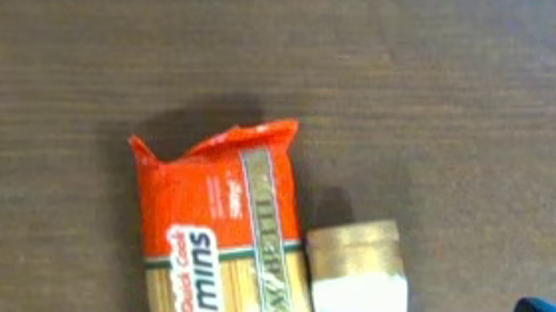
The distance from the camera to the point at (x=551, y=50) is 432 mm.
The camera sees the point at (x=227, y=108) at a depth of 383 mm.
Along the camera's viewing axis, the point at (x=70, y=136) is 361 mm out.
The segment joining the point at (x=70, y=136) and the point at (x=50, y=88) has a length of 31 mm.
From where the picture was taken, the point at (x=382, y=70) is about 407 mm away.
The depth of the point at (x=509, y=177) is 409 mm.
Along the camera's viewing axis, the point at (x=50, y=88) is 363 mm out.
